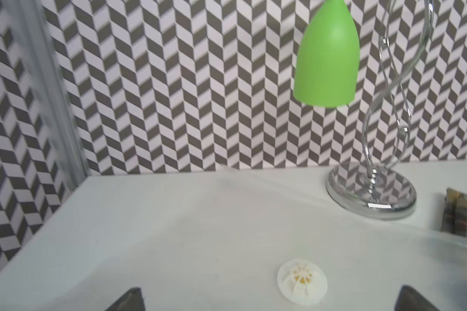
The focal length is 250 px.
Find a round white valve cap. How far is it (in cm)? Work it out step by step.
Position in the image: (301, 279)
Edge pixels: (292, 301), (311, 262)
Apparent span = √((311 − 292)² + (301 − 262)²) = 43 px
Actual span ≈ 4.8 cm
Depth = focal length × actual span / apparent span = 250 × 4.8 / 43 = 27.9 cm
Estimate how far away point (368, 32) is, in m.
0.450
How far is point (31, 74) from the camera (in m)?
0.375
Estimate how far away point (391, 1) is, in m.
0.433
